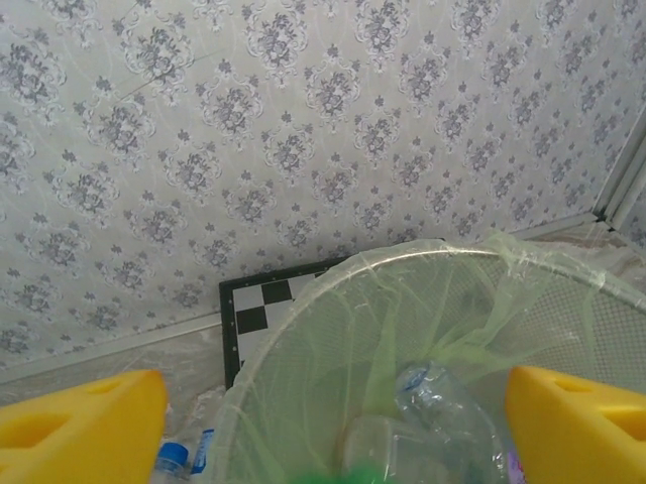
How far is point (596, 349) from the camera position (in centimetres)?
25.2

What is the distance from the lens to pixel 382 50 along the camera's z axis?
44.2 cm

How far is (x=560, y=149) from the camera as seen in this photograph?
24.96 inches

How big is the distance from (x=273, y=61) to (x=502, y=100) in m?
0.320

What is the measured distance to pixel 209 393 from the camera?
496mm

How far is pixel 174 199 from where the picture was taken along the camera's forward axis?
1.554 ft

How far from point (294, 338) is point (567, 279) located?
173 millimetres

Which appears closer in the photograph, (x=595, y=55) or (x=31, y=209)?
(x=31, y=209)

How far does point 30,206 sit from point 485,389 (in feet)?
1.604

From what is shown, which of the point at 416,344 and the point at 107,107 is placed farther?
the point at 107,107

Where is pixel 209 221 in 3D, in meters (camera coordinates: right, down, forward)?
(-0.152, -0.027, 0.508)

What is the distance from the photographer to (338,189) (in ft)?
1.780

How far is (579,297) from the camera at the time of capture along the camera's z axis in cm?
24.5

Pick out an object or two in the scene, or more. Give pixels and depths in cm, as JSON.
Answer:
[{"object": "black-and-white checkerboard", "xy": [257, 308], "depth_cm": 54.4}]

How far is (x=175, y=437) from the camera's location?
0.456 m

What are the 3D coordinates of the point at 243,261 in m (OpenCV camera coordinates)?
(-0.121, 0.027, 0.570)

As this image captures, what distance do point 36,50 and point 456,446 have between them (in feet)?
1.576

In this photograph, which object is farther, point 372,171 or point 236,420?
point 372,171
